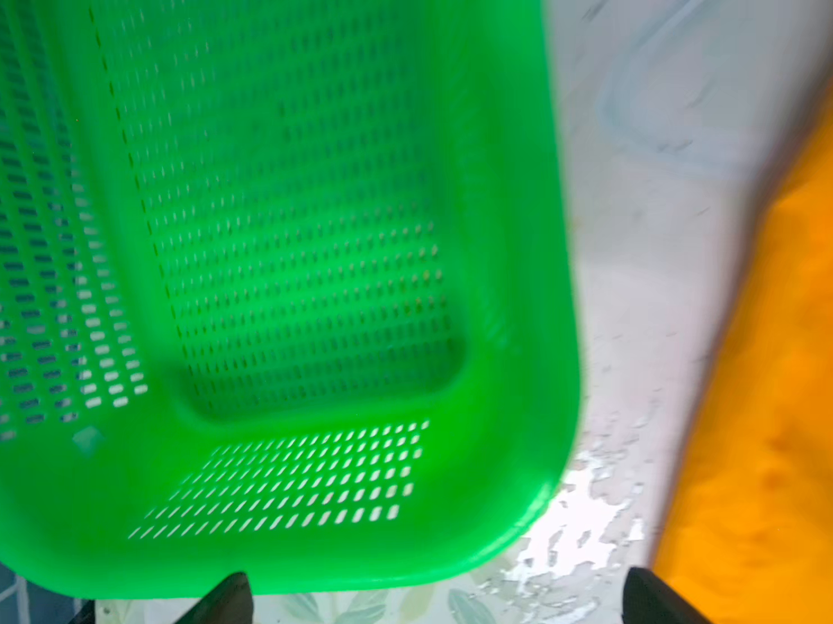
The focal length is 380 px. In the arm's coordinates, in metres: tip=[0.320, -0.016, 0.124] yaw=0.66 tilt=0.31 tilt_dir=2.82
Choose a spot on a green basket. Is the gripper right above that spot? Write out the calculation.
Green basket: at (245, 338)
Going straight down, the gripper lands at: (471, 410)
Gap right in the picture: about -0.136 m
Gap up in the picture: about 0.035 m
Picture right, in the arm's axes = (cos(yaw), sin(yaw)) = (cos(0.66), sin(0.66)) = (0.790, 0.613)
Picture up, in the arm's axes = (-sin(yaw), cos(yaw)) = (-0.613, 0.790)
Move = gap right * picture right + gap up * picture up = -0.136 * (0.790, 0.613) + 0.035 * (-0.613, 0.790) = (-0.129, -0.056) m
Target = tip + move = (0.320, -0.016) + (-0.129, -0.056) = (0.191, -0.072) m
Length of the move = sqrt((-0.129)^2 + (-0.056)^2) = 0.141 m
Lined up (within 0.02 m)? 0.141 >= 0.02, so no
